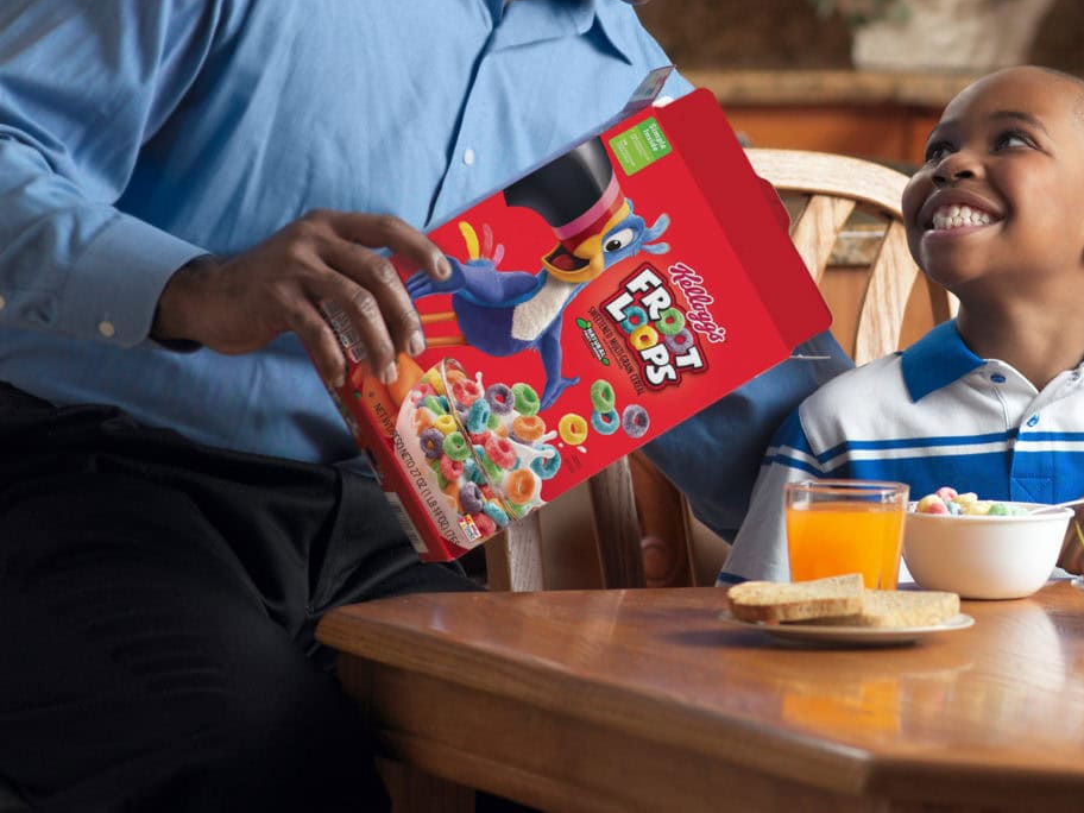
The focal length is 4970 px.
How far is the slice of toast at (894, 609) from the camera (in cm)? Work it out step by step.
Opposite edges: (831, 620), (950, 621)
True size ≈ 7.1 cm
Size in the image = √((950 − 831)² + (621 − 620)²) = 119 px
Distance = focal length × true size ÷ size in the image = 4970 × 7.1 ÷ 119 = 296.5 cm
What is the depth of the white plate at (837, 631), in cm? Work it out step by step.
Opposite edges: (728, 621), (974, 618)
True size ≈ 14.5 cm
Size in the image = √((974 − 728)² + (621 − 618)²) = 246 px
Distance = focal length × true size ÷ size in the image = 4970 × 14.5 ÷ 246 = 292.9 cm
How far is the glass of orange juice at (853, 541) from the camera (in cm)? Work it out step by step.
Opposite edges: (785, 532), (903, 532)
True size ≈ 7.4 cm
Size in the image = 903 − 785 = 118 px
Distance = focal length × true size ÷ size in the image = 4970 × 7.4 ÷ 118 = 311.7 cm
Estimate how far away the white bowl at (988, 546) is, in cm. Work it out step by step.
Opposite edges: (902, 551), (1062, 551)
True size ≈ 10.0 cm
Size in the image = 1062 − 902 = 160 px
Distance = focal length × true size ÷ size in the image = 4970 × 10.0 ÷ 160 = 310.6 cm
